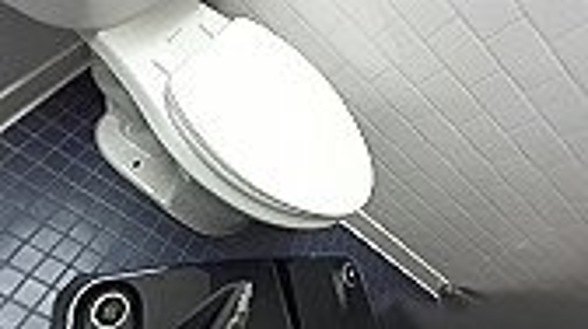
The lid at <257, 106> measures 40.8 centimeters across.
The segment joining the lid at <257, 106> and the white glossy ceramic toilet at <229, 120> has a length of 7.0 centimeters.
